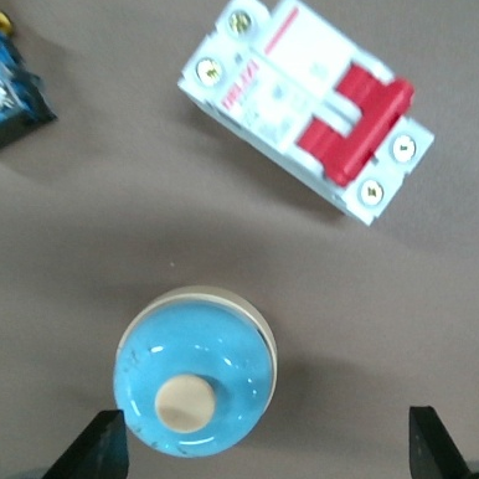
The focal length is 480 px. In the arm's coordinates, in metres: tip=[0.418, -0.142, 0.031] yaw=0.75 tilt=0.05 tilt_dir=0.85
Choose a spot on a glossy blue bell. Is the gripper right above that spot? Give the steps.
Glossy blue bell: pixel (194, 371)
Where the gripper would land: (268, 402)
Error right in the image: about -0.025 m
Error up in the image: about 0.016 m
Image right, in the arm's axes = (cos(yaw), sin(yaw)) = (cos(0.75), sin(0.75)) = (0.732, 0.682)
Image up, in the arm's axes = (-sin(yaw), cos(yaw)) = (-0.682, 0.732)
Move = error right * image right + error up * image up = -0.025 * (0.732, 0.682) + 0.016 * (-0.682, 0.732) = (-0.029, -0.005) m
New position = tip + move = (0.418, -0.142) + (-0.029, -0.005) = (0.389, -0.147) m
Length of the move = sqrt((-0.029)^2 + (-0.005)^2) = 0.029 m
Lined up (within 0.02 m)? 0.029 >= 0.02, so no
